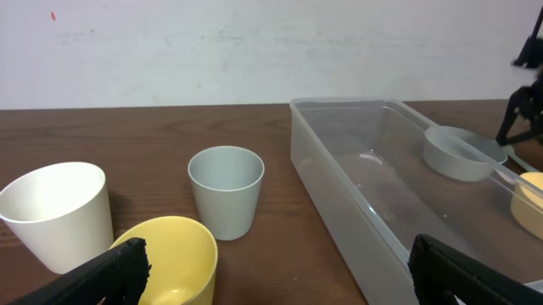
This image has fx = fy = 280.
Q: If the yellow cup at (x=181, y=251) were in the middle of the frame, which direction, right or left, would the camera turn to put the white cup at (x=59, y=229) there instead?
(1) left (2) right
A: (1) left
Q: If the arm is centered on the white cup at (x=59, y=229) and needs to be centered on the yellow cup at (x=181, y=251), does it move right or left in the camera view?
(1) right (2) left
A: (1) right
